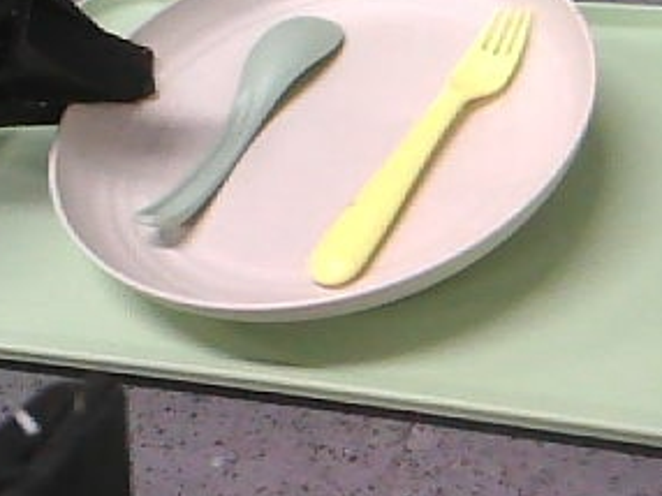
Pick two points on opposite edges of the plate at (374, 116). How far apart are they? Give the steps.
True span: about 22.5 cm
Edges: (54, 197), (593, 62)
Span in the image = sqrt((593 - 54)^2 + (197 - 62)^2) = 556 px
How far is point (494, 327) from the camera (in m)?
0.415
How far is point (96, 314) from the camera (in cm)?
44.2
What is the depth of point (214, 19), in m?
0.550
